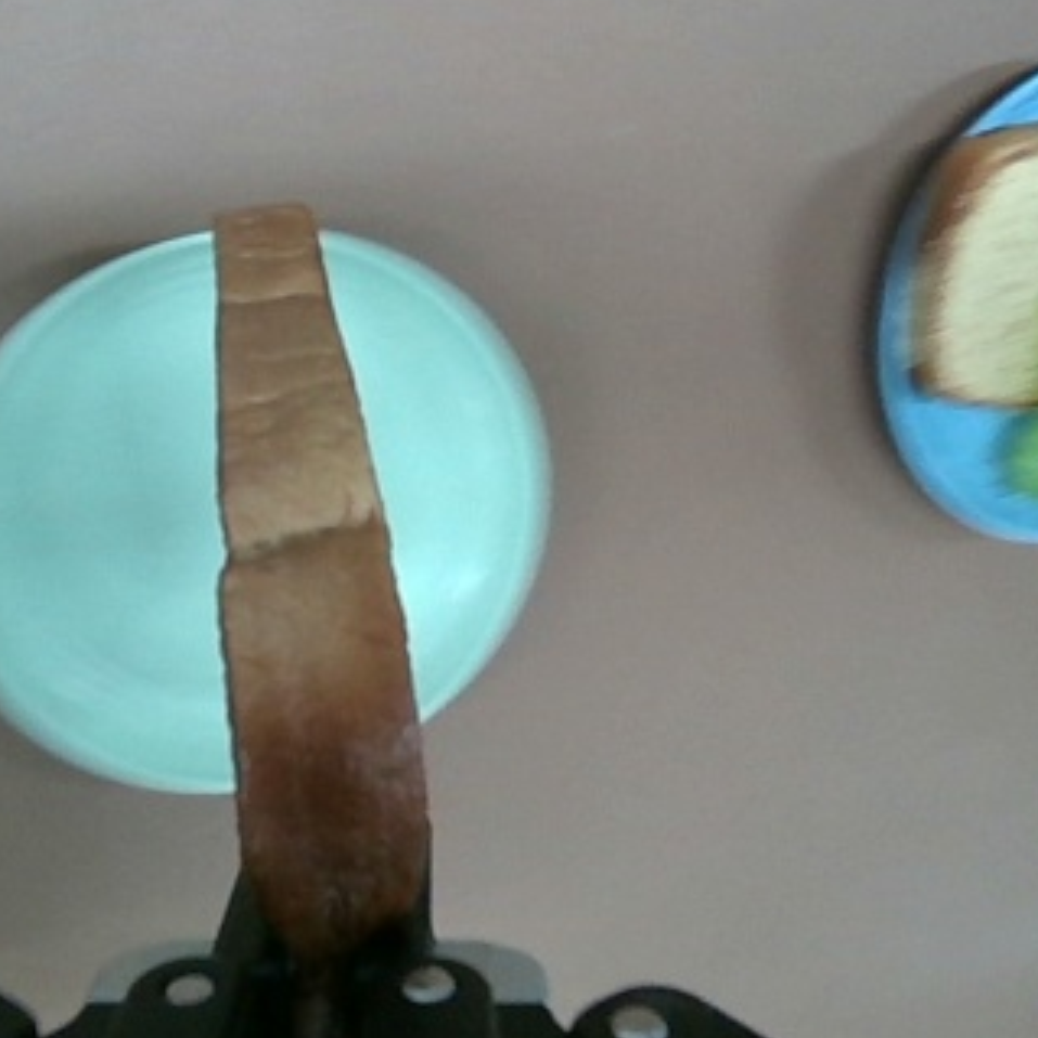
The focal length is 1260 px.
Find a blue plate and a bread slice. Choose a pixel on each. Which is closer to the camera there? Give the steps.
Blue plate: pixel (951, 444), depth ≈ 50.3 cm
Bread slice: pixel (310, 593), depth ≈ 12.7 cm
Compare the depths: 12.7 < 50.3
Closer to the camera: bread slice
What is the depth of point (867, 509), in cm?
51.7
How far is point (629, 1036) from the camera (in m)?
0.11
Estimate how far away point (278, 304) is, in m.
0.17
